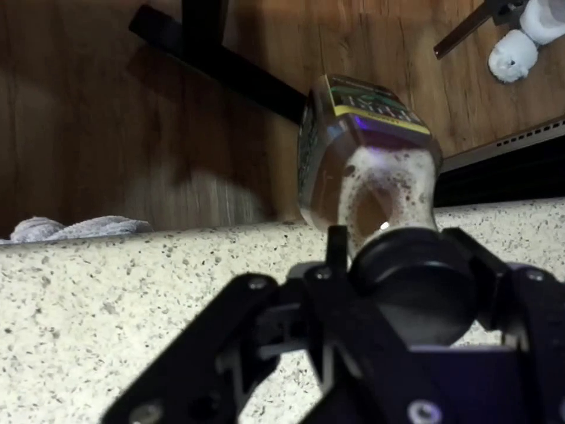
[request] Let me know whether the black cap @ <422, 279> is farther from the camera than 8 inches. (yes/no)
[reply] no
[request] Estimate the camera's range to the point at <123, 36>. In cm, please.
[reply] 110.2 centimetres
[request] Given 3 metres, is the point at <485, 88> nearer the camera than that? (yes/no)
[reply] yes
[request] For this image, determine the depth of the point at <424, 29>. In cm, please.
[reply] 129.5 centimetres
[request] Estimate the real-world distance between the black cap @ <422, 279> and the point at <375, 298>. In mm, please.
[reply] 15 millimetres
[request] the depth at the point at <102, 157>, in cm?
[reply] 106.3 centimetres
